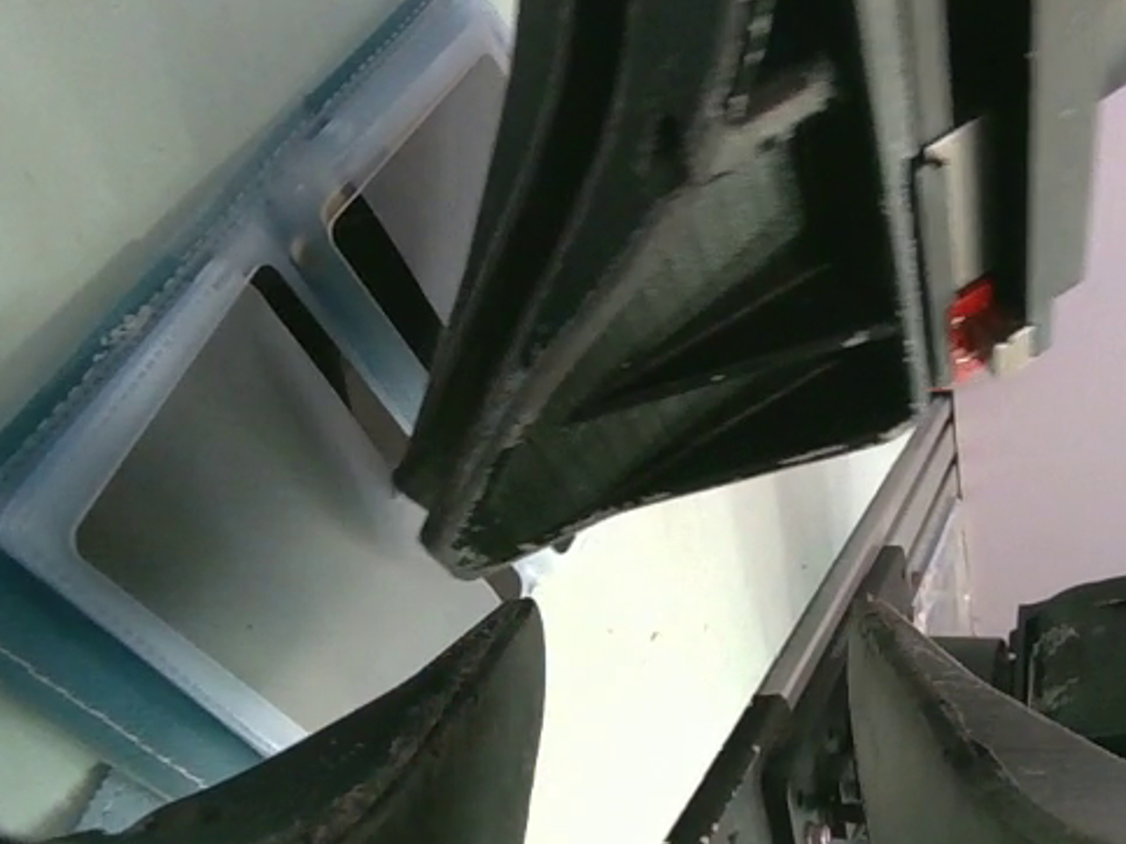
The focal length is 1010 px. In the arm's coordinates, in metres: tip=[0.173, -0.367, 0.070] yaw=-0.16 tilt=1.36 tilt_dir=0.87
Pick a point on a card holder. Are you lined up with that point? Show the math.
Card holder: pixel (159, 563)
Spot straight below the gripper: (400, 623)
Offset right in the picture ≈ -0.047 m
Offset up in the picture ≈ 0.008 m
Picture right, in the arm's axes = (cos(yaw), sin(yaw)) = (cos(-0.16), sin(-0.16)) = (0.987, -0.159)
Picture up, in the arm's axes = (-sin(yaw), cos(yaw)) = (0.159, 0.987)
Move = offset right × picture right + offset up × picture up = -0.047 × (0.987, -0.159) + 0.008 × (0.159, 0.987) = (-0.045, 0.015) m
Target = tip + move = (0.173, -0.367) + (-0.045, 0.015) = (0.128, -0.352) m
Distance to move = √((-0.045)² + 0.015²) = 0.047 m
Lined up (within 0.02 m)? 0.047 ≥ 0.02, so no
